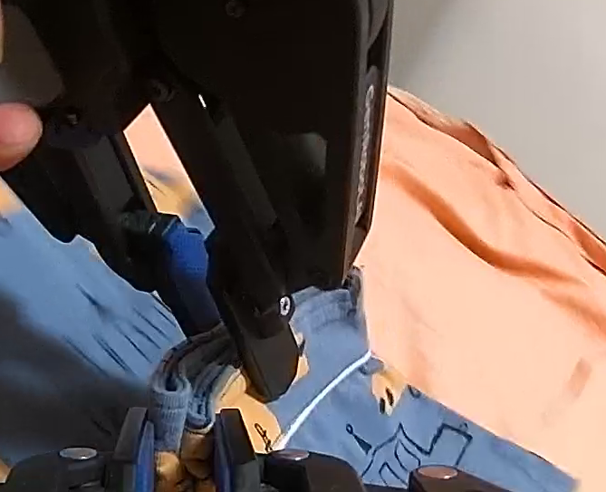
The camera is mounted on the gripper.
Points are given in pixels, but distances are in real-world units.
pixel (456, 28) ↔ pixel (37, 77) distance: 6.1 feet
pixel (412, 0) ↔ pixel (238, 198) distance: 6.1 feet
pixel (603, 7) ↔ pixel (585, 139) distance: 1.2 feet
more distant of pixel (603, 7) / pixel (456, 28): Pixel (456, 28)
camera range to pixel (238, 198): 0.4 feet
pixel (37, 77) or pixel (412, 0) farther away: Pixel (412, 0)
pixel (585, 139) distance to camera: 5.4 feet
